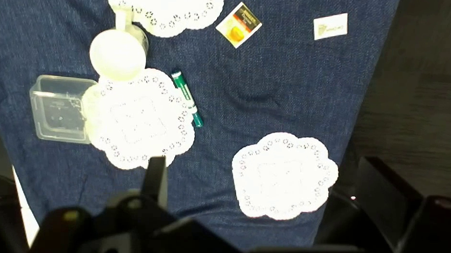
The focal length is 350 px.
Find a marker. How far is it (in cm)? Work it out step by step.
Pixel: (177, 77)
Endpoints: (174, 71), (201, 126)
Apparent size = sqrt((201 - 174)^2 + (126 - 71)^2) = 61 px
True size ≈ 13.3 cm
Distance = focal length * true size / apparent size = 350 * 13.3 / 61 = 76.3 cm
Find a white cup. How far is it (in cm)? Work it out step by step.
Pixel: (120, 45)
Endpoints: (100, 32), (145, 65)
Apparent size = sqrt((145 - 100)^2 + (65 - 32)^2) = 56 px
True size ≈ 9.0 cm
Distance = focal length * true size / apparent size = 350 * 9.0 / 56 = 56.2 cm
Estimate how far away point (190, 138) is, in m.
0.775
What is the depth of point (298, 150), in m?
0.771
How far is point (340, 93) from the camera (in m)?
0.706
